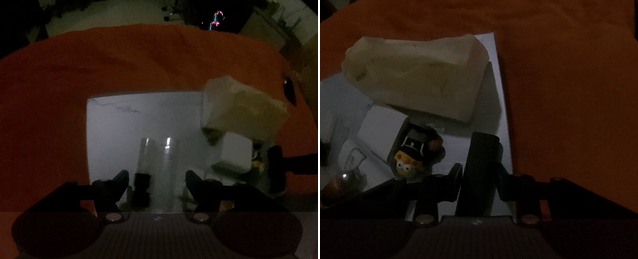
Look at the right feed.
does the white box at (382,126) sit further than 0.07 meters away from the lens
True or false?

true

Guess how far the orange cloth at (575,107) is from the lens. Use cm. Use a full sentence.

Measured from the camera, the orange cloth at (575,107) is 21.7 centimeters away.

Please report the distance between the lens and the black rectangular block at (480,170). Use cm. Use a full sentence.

The black rectangular block at (480,170) lies at roughly 13.4 centimeters from the camera.

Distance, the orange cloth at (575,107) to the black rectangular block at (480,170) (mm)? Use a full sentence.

The estimated distance from the black rectangular block at (480,170) to the orange cloth at (575,107) is 165 millimeters.

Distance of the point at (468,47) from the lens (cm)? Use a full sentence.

From where the picture was taken, the point at (468,47) is about 12.4 centimeters away.

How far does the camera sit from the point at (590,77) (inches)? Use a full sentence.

The point at (590,77) has a depth from the camera of 8.7 inches.

